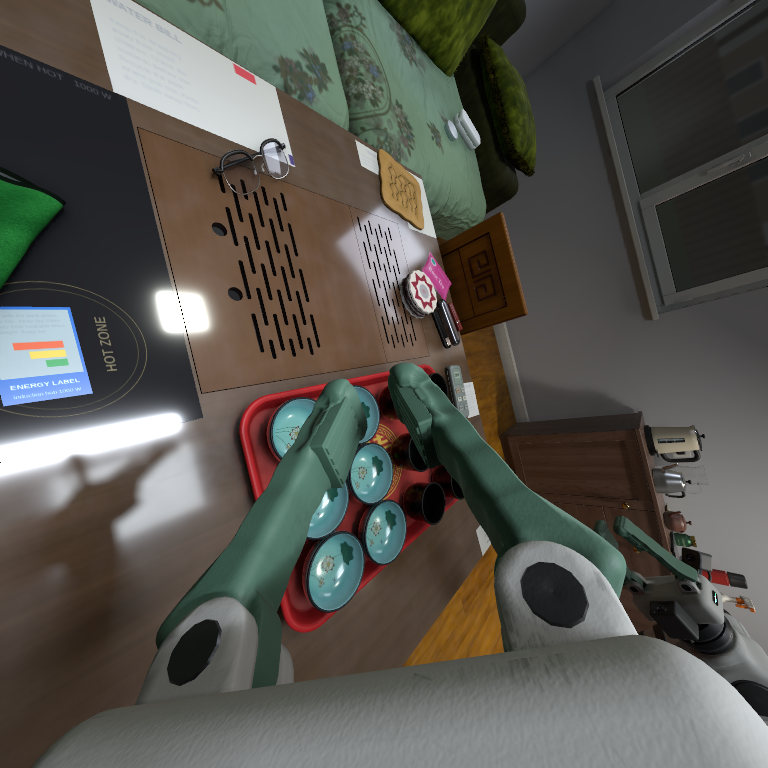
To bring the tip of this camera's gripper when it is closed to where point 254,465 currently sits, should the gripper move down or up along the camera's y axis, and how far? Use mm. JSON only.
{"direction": "down", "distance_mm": 80}

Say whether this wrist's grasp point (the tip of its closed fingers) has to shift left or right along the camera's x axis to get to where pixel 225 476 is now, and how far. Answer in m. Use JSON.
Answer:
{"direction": "left", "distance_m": 0.163}

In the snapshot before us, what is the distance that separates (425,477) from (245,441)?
0.333 metres

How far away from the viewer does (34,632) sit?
20.7cm

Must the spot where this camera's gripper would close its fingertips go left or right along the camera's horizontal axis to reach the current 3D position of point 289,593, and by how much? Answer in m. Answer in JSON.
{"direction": "left", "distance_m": 0.103}

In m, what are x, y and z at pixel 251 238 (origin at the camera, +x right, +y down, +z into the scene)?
(-0.170, -0.187, 0.376)

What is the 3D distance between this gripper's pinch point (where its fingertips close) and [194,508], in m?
0.260

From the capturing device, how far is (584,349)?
2.060 meters

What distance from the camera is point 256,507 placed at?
8.4 cm

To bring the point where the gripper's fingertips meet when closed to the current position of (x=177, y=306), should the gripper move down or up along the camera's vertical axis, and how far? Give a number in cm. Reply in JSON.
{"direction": "up", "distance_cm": 8.7}

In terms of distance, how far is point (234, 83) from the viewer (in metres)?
0.398

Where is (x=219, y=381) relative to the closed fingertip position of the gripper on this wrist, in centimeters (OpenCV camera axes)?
(-17.6, -0.9, 18.4)

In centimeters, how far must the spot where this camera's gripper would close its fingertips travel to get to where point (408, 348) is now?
44.2

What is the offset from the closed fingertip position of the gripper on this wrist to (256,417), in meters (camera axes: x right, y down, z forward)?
(-0.144, 0.032, 0.203)

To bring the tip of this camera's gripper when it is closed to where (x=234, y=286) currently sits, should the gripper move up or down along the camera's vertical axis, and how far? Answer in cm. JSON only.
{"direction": "up", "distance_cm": 12.3}

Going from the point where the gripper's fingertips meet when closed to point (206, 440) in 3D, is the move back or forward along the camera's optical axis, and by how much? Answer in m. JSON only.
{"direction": "forward", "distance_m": 0.166}

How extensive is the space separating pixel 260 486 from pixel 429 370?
36.9cm

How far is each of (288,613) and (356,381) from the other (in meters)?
0.282

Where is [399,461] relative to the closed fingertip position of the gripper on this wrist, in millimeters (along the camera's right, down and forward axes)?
(27, 113, 316)

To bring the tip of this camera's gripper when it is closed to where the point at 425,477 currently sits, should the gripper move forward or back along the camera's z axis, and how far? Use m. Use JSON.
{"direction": "forward", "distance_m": 0.397}
